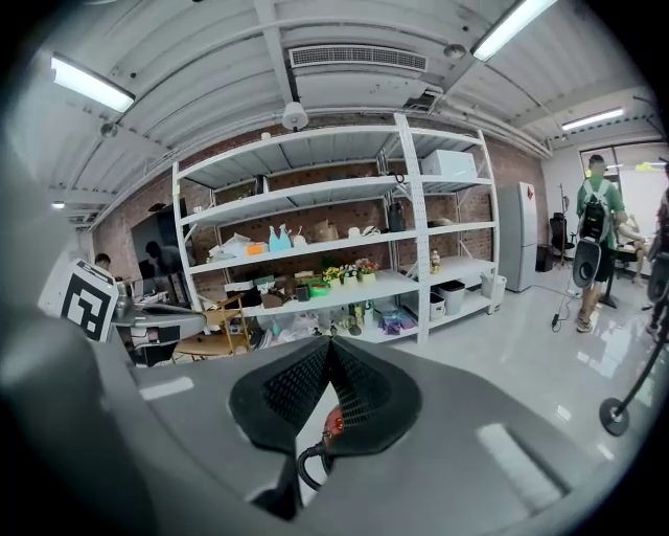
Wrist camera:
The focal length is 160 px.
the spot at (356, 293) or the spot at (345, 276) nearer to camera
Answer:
spot at (356, 293)
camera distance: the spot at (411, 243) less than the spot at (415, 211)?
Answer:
No.
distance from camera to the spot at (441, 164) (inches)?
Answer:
41.1
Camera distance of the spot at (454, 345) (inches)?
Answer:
43.8
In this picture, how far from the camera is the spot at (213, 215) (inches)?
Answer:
39.8
